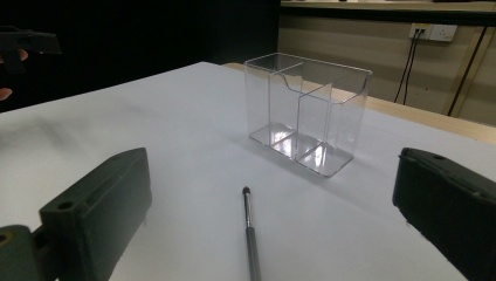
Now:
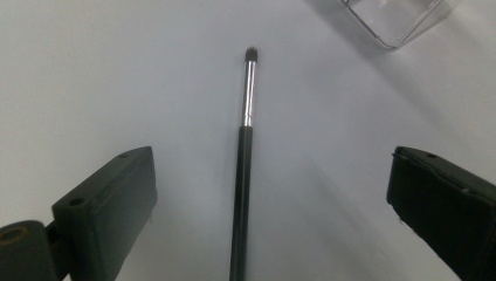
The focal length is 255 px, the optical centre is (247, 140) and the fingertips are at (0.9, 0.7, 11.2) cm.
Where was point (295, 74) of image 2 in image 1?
[275, 197]
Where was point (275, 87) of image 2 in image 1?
[264, 205]
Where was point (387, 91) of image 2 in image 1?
[334, 198]
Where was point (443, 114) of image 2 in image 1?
[372, 204]
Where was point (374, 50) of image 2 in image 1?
[319, 179]
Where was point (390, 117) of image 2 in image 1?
[340, 211]
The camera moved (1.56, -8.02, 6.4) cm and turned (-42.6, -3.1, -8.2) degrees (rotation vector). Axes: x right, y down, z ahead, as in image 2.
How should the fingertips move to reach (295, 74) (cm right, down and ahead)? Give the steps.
Match in image 1: (275, 197)
Lens distortion: small
Without the rotation = (275, 197) rotated by (42.6, 3.1, 8.2) degrees = (300, -1)
Shift in y = -1 - 74 = -75 px
Pixels from centre = -1 - 140 = -141 px
Depth = (focal length * move down - pixels from centre * move ahead) / shift = (255 * (-8.02) - (-141) * 6.4) / (-75) = (-2045.1 - (-902.4)) / (-75) = -1142.7 / (-75) = 15.2 cm
Right of the camera = (x - centre x) * depth / focal length = (295 - 247) * 15.2 / 255 = 2.9 cm
Down from the camera = (y - centre y) * depth / focal length = (74 - 140) * 15.2 / 255 = -3.9 cm
Offset = (right, down, depth) - fingertips = (2.9, -3.9, 15.2) - (0.9, 0.7, 11.2) = (2.0, -4.6, 4.0) cm
Between the fingers? no
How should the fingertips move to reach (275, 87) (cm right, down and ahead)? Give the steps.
Match in image 1: (264, 205)
Lens distortion: small
Without the rotation = (264, 205) rotated by (42.6, 3.1, 8.2) degrees = (286, 7)
Shift in y = 7 - 87 = -80 px
Pixels from centre = 7 - 140 = -133 px
Depth = (focal length * move down - pixels from centre * move ahead) / shift = (255 * (-8.02) - (-133) * 6.4) / (-80) = (-2045.1 - (-851.2)) / (-80) = -1193.9 / (-80) = 14.9 cm
Right of the camera = (x - centre x) * depth / focal length = (275 - 247) * 14.9 / 255 = 1.6 cm
Down from the camera = (y - centre y) * depth / focal length = (87 - 140) * 14.9 / 255 = -3.1 cm
Offset = (right, down, depth) - fingertips = (1.6, -3.1, 14.9) - (0.9, 0.7, 11.2) = (0.7, -3.8, 3.7) cm
Between the fingers? no
